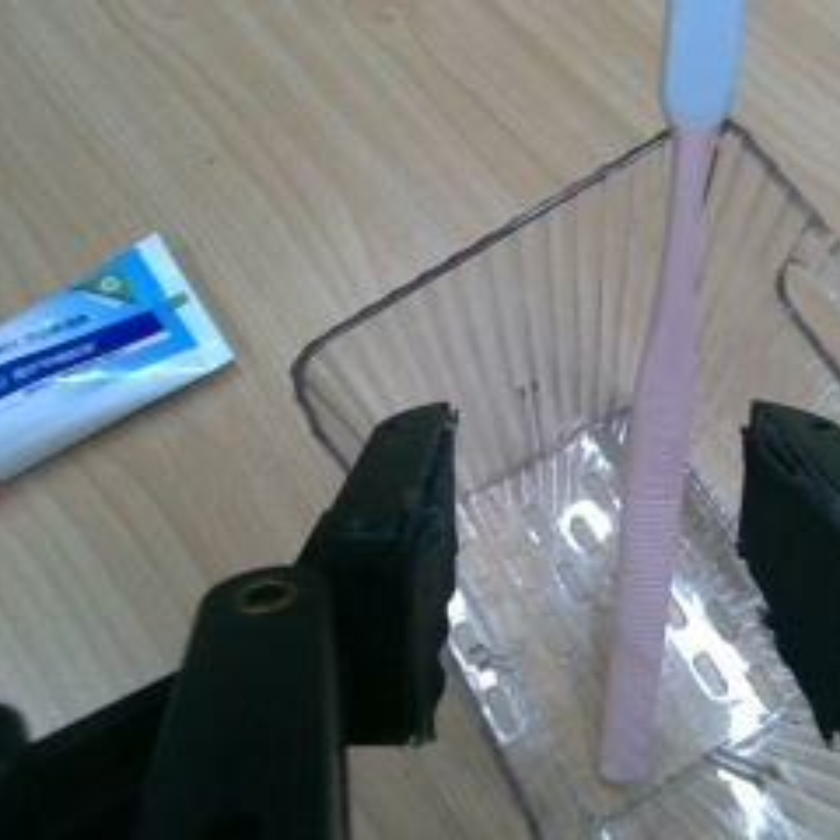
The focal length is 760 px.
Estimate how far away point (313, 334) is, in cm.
25.3
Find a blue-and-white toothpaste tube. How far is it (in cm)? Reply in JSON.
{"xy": [120, 341], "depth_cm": 23.9}
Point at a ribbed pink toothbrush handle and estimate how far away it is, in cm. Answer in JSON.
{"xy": [663, 418], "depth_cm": 15.2}
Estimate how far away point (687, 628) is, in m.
0.21
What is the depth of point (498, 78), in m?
0.29
